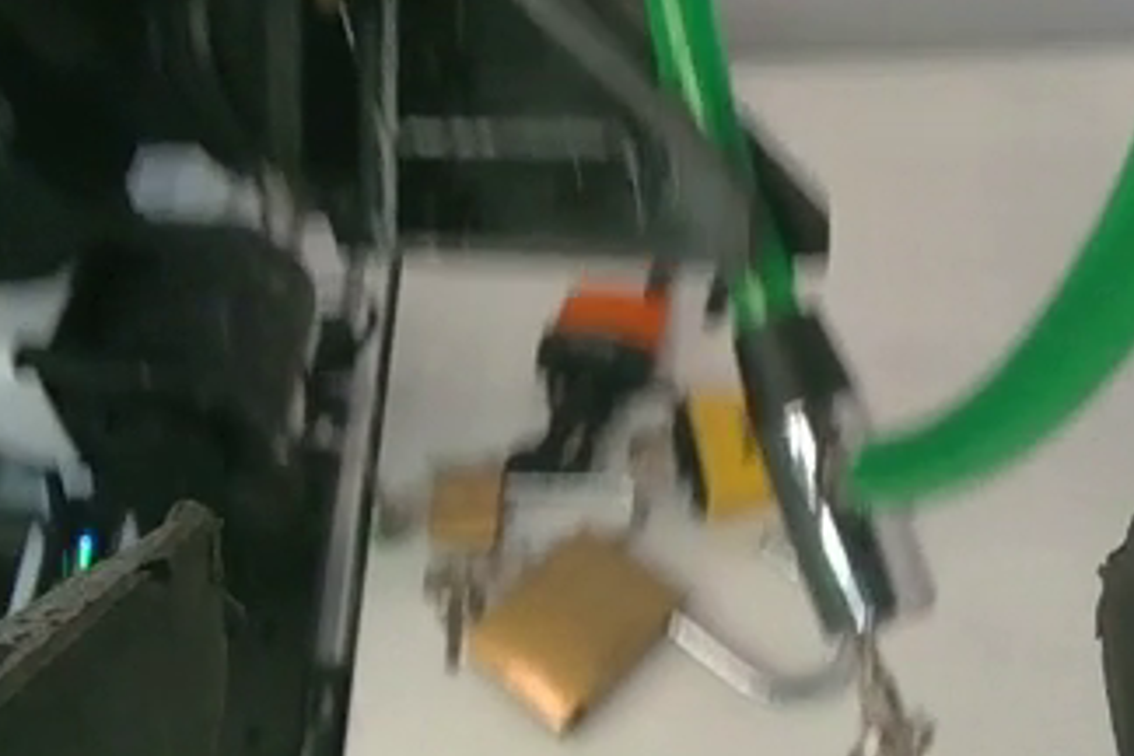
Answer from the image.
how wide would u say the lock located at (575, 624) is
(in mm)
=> 65 mm
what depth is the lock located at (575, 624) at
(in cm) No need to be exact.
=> 53 cm
